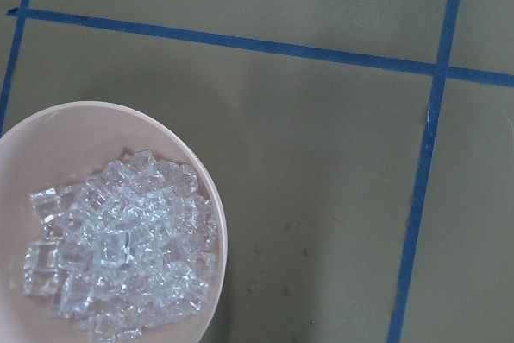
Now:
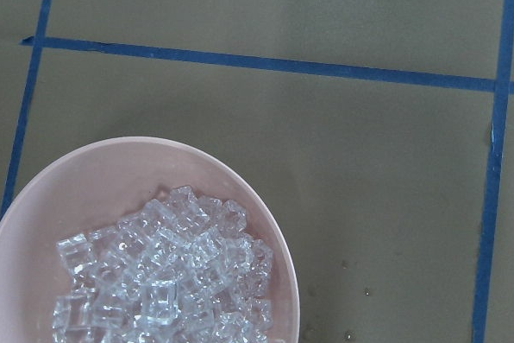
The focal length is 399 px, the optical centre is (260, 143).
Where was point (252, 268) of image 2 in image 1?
[198, 224]
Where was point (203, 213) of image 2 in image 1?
[159, 174]
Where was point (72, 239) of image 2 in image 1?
[43, 192]
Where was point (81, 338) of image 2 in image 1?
[49, 278]
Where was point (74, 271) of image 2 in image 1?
[44, 221]
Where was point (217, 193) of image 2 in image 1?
[174, 158]
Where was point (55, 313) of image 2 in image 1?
[27, 256]
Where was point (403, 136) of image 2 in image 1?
[347, 113]
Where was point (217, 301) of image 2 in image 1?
[168, 251]
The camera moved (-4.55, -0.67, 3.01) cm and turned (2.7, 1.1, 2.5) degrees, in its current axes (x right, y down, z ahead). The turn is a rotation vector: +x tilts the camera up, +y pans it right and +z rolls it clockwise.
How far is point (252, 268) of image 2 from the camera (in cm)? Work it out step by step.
Match in image 1: (198, 224)
Lens distortion: small
Without the rotation = (198, 224) rotated by (-2.7, -1.1, -2.5) degrees = (193, 247)
Parallax in x = 193 - 252 = -59 px
Pixels from centre = 193 - 260 = -67 px
Depth = (focal length * move right - pixels from centre * move ahead) / parallax = (399 * (-4.55) - (-67) * 3.01) / (-59) = (-1815.45 - (-201.67)) / (-59) = -1613.78 / (-59) = 27.4 cm
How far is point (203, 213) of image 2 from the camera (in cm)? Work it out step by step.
Match in image 1: (159, 174)
Lens distortion: small
Without the rotation = (159, 174) rotated by (-2.7, -1.1, -2.5) degrees = (152, 198)
Parallax in x = 152 - 203 = -51 px
Pixels from centre = 152 - 260 = -108 px
Depth = (focal length * move right - pixels from centre * move ahead) / parallax = (399 * (-4.55) - (-108) * 3.01) / (-51) = (-1815.45 - (-325.08)) / (-51) = -1490.37 / (-51) = 29.2 cm
